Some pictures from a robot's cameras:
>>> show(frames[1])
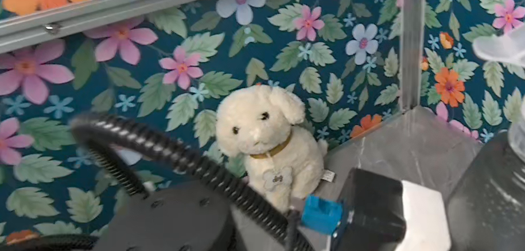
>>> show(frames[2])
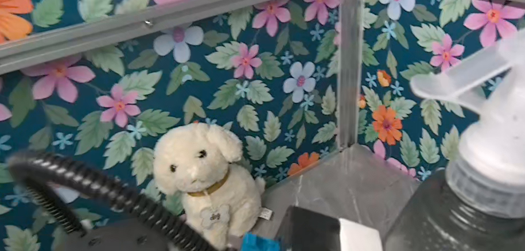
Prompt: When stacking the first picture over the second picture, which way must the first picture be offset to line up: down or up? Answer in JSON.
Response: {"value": "down"}

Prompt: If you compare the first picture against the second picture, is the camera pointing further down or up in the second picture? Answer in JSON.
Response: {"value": "up"}

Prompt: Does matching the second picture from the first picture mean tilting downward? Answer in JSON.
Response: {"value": "no"}

